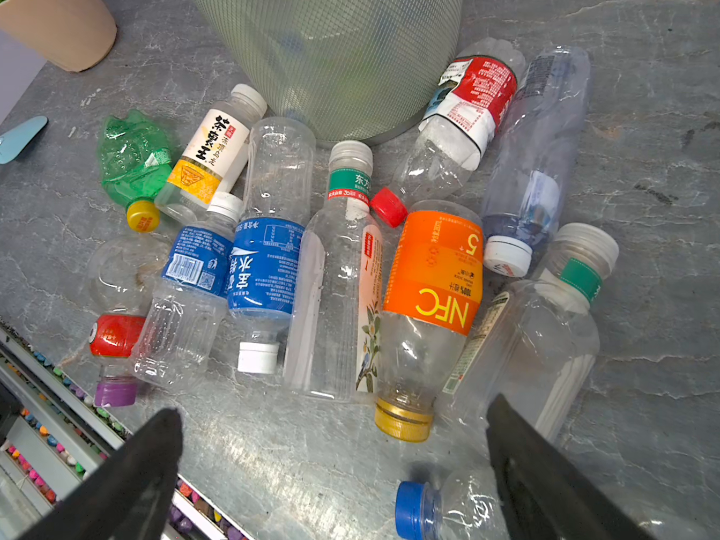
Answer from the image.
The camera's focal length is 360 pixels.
If I flick the tan plant pot at <55, 14> sideways toward whichever left-or-right border of the image is farthest, does it go right or left?
Right.
If the camera wanted to lean toward the tan plant pot at <55, 14>, which way would it lean, right or left?
Left.
